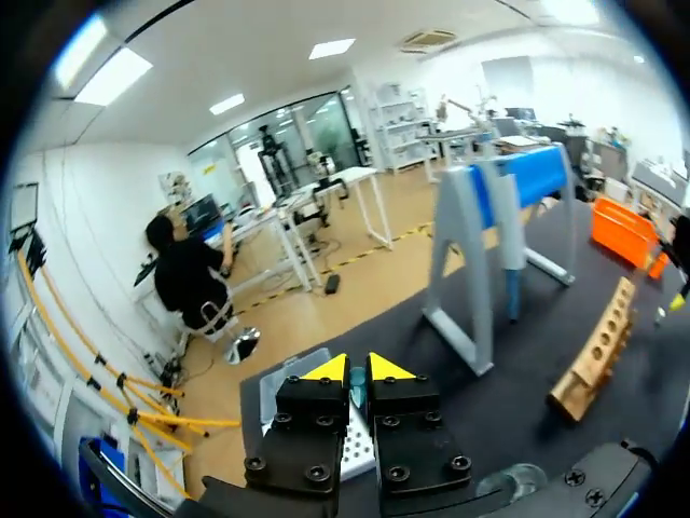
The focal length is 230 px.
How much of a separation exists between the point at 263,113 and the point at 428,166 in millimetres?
4005

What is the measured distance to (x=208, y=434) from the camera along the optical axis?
3.221ft

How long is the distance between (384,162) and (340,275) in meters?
3.489

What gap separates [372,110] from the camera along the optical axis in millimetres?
3775

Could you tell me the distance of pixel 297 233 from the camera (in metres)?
1.661

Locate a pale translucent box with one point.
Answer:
[293, 372]

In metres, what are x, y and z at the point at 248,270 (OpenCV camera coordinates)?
(-1.367, -0.001, 2.679)

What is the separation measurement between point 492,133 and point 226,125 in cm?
532.9

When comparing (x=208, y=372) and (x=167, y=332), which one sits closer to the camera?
(x=208, y=372)

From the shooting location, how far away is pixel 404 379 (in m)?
0.086

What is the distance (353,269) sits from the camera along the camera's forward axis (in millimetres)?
2004

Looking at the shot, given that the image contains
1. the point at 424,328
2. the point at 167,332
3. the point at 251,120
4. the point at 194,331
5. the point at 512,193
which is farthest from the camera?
the point at 251,120

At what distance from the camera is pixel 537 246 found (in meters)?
0.438

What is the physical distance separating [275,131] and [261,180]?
1274 millimetres

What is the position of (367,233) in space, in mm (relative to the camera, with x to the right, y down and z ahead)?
(115, -398, 2463)

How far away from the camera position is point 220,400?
119.8 centimetres

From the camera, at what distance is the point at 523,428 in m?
0.185

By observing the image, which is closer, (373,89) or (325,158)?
(325,158)
